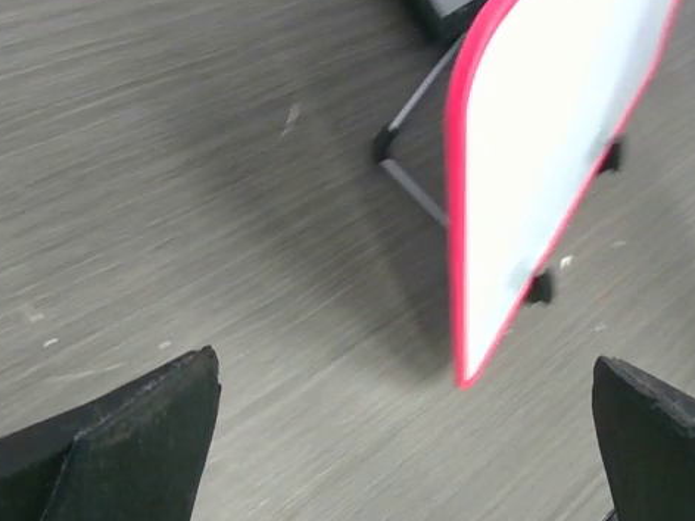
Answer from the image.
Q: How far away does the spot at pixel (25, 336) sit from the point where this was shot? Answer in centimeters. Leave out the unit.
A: 33.7
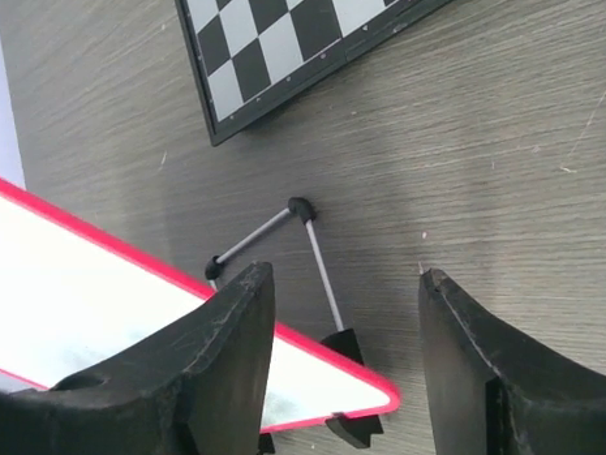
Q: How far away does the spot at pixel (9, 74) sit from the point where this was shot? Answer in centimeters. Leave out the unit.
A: 85.1
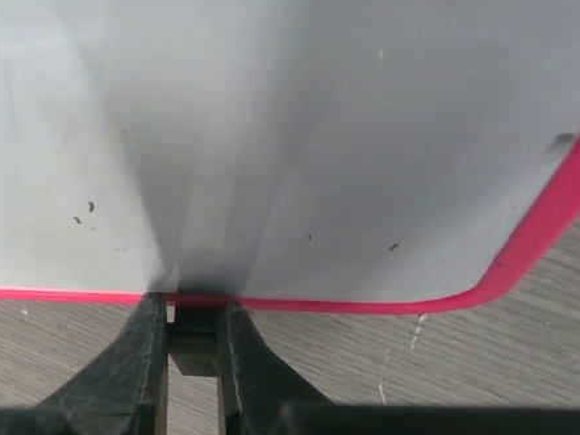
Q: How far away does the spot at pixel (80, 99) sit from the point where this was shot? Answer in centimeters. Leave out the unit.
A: 9.9
